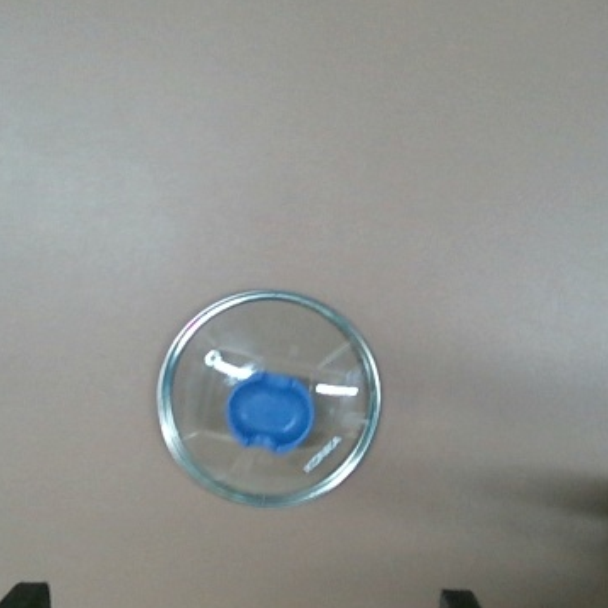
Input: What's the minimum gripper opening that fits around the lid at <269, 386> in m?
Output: 0.175
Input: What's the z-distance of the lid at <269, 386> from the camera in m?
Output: 0.468
